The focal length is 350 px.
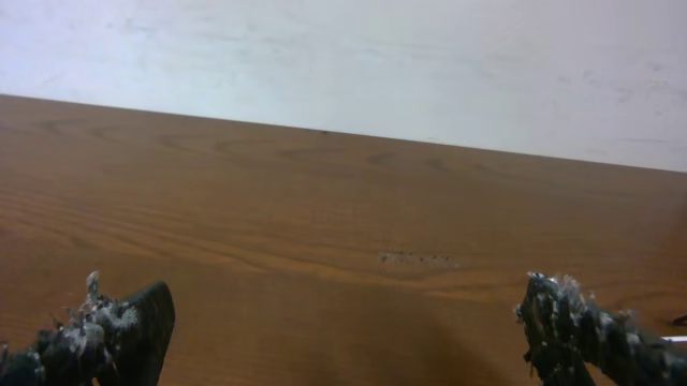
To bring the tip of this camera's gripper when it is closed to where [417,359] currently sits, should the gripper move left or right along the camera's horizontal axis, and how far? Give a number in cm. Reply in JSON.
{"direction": "right", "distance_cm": 5.8}

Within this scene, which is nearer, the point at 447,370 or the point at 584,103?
the point at 447,370

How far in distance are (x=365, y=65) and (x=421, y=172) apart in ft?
0.623

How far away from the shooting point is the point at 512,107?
55.5cm

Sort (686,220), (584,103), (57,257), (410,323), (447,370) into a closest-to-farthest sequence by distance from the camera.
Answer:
(447,370) → (410,323) → (57,257) → (686,220) → (584,103)

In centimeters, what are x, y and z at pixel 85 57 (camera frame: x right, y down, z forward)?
(-43.1, -22.7, 58.4)

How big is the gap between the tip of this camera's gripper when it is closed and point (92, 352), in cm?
5.5

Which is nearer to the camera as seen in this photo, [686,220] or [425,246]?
[425,246]

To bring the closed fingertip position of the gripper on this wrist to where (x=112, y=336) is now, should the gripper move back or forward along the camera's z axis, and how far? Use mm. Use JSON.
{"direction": "back", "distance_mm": 25}

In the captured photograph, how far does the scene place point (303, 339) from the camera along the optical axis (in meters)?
0.269

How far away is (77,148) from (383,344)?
1.624 ft

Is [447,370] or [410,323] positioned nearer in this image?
[447,370]

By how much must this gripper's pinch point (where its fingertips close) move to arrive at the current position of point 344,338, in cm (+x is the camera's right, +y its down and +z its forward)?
(0.3, 8.1, 17.8)

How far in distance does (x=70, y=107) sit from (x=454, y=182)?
660mm

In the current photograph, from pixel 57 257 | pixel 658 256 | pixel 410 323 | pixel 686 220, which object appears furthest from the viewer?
pixel 686 220

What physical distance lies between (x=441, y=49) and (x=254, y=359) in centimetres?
48.2

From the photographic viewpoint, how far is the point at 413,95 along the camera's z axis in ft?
1.842

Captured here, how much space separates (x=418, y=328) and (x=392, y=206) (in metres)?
0.173

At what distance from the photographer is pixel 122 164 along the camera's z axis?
0.463 metres

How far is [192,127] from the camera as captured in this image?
0.577 metres

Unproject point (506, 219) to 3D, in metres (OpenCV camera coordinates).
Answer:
(0.203, 0.034, 0.425)

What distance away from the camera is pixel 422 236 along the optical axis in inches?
15.15

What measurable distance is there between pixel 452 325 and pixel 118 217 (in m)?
0.354

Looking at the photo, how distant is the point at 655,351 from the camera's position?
62mm

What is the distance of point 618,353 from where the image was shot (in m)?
0.064

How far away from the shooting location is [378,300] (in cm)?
30.7

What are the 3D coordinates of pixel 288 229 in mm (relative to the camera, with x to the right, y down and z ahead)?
(-56, 42, 378)
